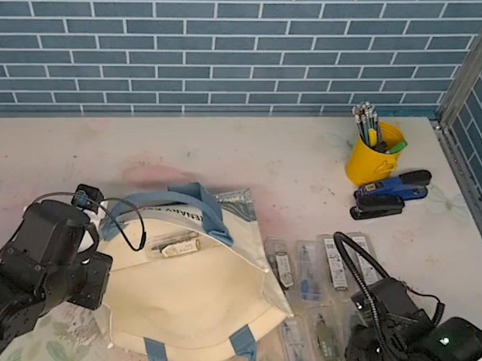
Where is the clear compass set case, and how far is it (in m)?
(277, 251), 0.997 m
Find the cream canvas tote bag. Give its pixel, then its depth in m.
(194, 281), 0.966 m
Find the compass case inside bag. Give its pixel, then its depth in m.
(174, 249), 0.970 m
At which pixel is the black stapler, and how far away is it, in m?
(367, 206), 1.048 m
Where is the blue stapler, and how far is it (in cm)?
(413, 184), 107.2 cm
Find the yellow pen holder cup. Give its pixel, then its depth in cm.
(366, 166), 104.6 cm
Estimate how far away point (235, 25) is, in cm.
108.6
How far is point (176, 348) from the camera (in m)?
0.832
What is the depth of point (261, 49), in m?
1.140
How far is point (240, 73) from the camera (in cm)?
118.3
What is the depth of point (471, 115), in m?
1.198
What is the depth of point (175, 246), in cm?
97.0
